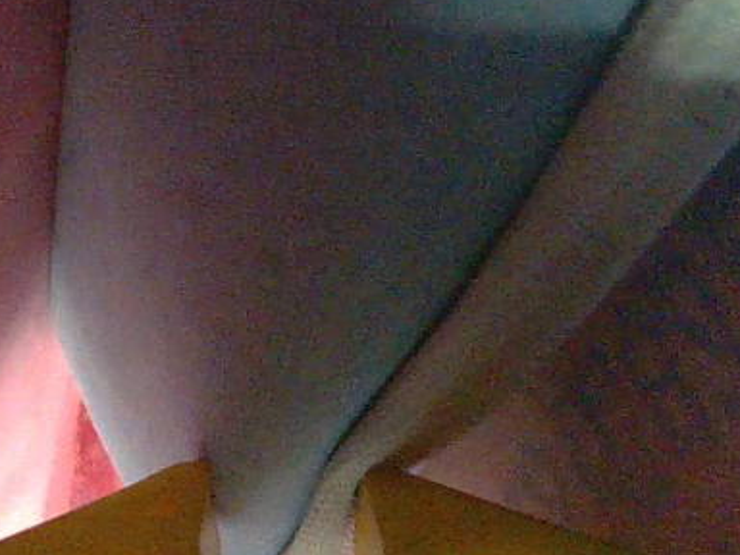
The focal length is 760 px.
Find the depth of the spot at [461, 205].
About 7.2 cm

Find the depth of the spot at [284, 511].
About 9.9 cm

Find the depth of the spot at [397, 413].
About 8.5 cm

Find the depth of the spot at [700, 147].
About 6.4 cm

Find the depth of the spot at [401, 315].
About 8.1 cm

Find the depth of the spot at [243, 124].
About 7.6 cm

